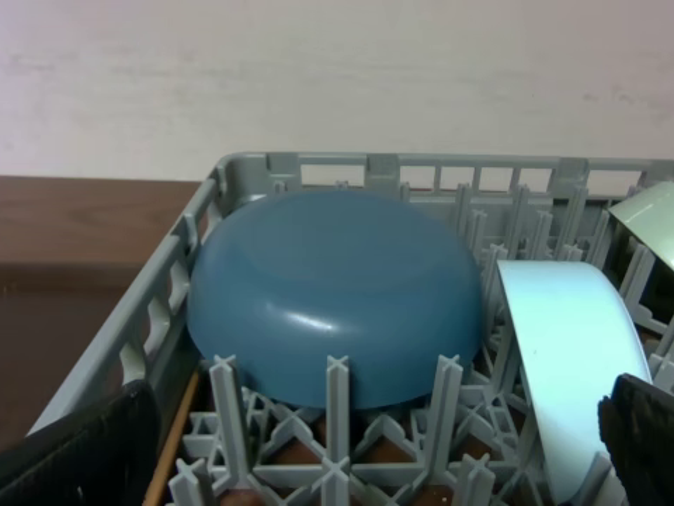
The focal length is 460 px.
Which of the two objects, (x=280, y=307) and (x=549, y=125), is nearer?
(x=280, y=307)

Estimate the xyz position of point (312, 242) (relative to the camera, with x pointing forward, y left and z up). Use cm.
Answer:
(28.4, 1.4, 0.6)

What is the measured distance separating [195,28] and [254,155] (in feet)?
0.71

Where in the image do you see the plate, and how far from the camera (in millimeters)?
(336,309), 236 millimeters

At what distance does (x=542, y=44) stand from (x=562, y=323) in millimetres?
444

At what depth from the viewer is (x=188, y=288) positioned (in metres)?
0.29

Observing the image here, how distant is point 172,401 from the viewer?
272 mm

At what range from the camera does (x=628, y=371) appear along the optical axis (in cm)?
17.4

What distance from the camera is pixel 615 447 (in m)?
0.09

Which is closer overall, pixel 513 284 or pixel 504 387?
pixel 513 284

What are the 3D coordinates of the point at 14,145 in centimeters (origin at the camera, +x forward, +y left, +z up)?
(61.7, 41.3, 13.8)

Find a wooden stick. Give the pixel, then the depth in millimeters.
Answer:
[172, 447], 258 millimeters

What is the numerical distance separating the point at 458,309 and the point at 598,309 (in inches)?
3.16

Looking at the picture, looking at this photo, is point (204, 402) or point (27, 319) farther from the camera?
point (27, 319)

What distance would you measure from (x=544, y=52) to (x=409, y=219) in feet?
1.14

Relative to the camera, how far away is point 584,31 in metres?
0.50

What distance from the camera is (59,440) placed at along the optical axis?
6.8cm

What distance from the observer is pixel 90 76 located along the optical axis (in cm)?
56.7

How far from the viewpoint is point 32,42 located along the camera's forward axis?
0.55 meters
